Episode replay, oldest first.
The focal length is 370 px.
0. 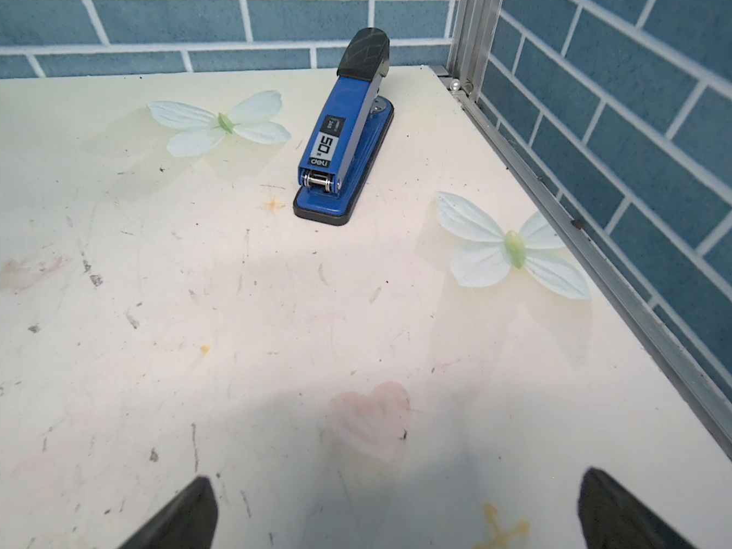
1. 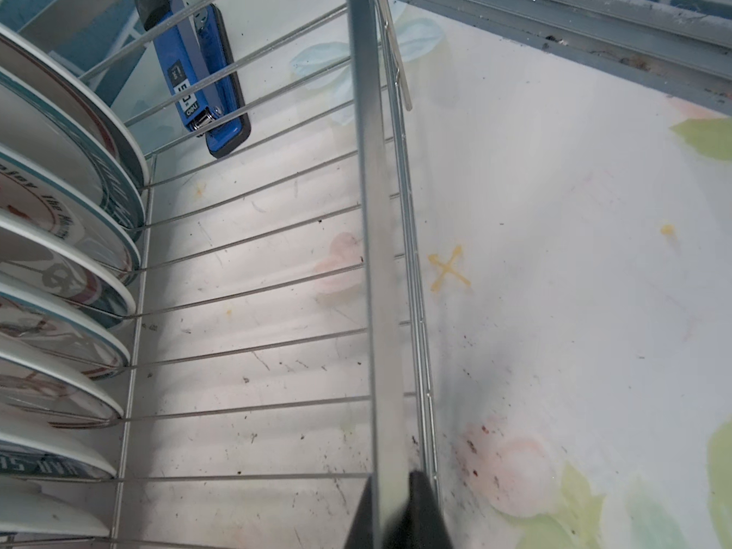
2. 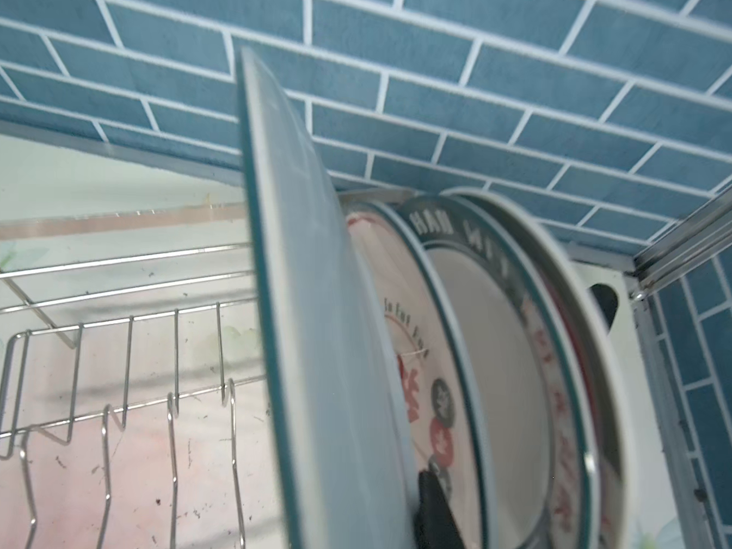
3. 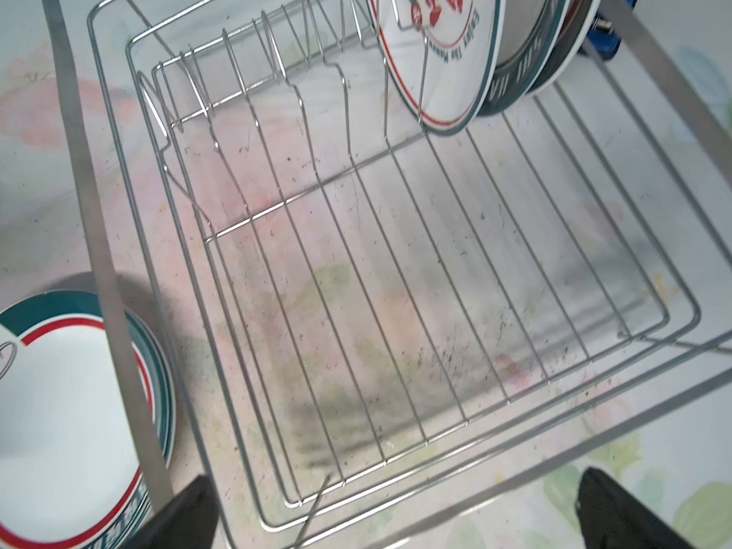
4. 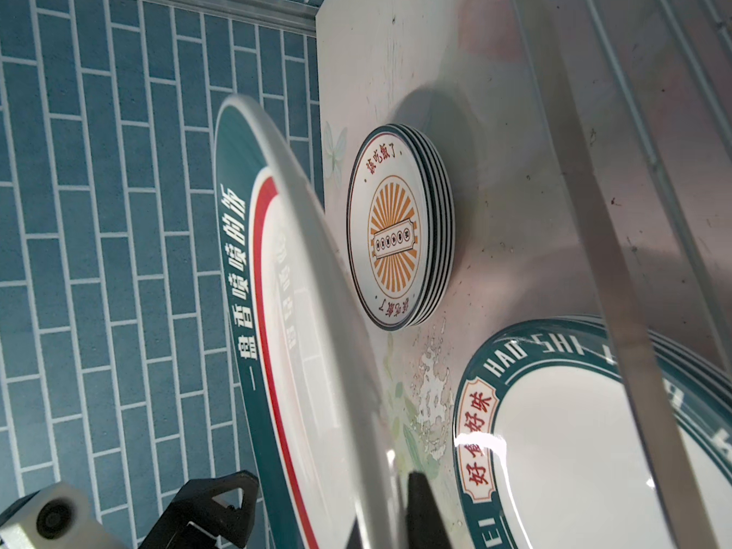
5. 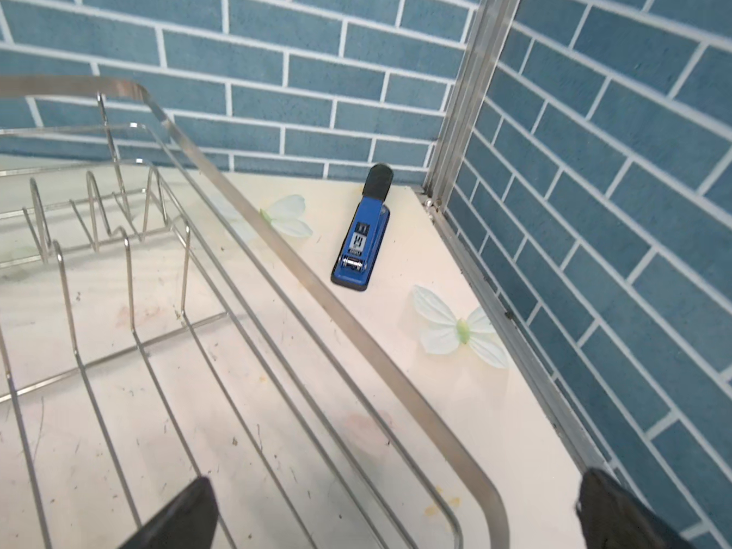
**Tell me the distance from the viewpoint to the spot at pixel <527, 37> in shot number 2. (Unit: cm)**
26.5

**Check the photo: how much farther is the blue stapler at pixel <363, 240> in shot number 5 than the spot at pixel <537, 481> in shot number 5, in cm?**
9.9

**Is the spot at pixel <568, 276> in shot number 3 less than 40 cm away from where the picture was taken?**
Yep

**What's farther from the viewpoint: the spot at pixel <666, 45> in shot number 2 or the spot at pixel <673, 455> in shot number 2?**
spot at pixel <673, 455> in shot number 2

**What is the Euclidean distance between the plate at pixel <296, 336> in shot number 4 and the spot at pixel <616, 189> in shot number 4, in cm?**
18.1

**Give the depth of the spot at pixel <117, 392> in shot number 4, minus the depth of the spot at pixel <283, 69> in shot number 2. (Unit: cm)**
28.6

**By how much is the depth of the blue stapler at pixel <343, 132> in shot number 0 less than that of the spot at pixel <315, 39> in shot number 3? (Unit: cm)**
12.3

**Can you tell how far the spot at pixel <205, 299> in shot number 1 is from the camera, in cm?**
26.7

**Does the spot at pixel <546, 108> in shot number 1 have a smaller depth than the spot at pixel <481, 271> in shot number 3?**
Yep

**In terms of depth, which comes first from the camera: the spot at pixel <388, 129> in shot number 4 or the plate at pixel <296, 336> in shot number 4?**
plate at pixel <296, 336> in shot number 4

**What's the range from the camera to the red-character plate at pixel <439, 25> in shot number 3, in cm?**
24.1

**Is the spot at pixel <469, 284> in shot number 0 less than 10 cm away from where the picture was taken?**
Nope

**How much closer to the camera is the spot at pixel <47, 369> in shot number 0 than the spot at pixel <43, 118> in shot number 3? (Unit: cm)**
22.4

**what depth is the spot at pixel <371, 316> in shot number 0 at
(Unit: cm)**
19.9

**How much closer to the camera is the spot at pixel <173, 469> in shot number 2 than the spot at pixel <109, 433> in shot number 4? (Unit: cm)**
33.6

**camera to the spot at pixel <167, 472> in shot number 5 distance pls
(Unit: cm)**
22.0

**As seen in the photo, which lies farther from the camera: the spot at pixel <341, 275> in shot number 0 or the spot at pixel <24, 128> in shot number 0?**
spot at pixel <24, 128> in shot number 0

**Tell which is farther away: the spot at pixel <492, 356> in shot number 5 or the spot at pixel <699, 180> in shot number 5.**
spot at pixel <492, 356> in shot number 5

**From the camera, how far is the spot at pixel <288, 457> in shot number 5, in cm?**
23.8

